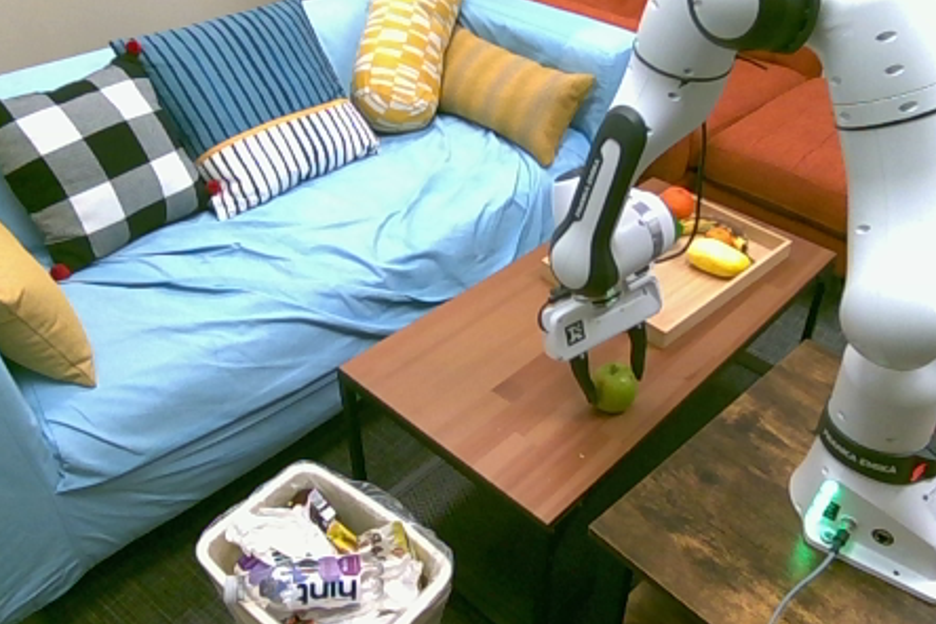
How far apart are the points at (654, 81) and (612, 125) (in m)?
0.066
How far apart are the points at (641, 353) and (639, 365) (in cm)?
2.0
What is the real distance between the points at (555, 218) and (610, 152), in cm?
21.2
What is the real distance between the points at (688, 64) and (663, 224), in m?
0.245
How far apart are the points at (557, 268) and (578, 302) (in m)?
0.140
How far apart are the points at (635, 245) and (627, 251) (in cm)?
1.8
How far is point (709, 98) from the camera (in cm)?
92.0
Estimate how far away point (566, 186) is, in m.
1.117
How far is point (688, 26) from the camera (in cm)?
86.4
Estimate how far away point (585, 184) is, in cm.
98.8
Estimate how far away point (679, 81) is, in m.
0.900
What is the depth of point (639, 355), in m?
1.265
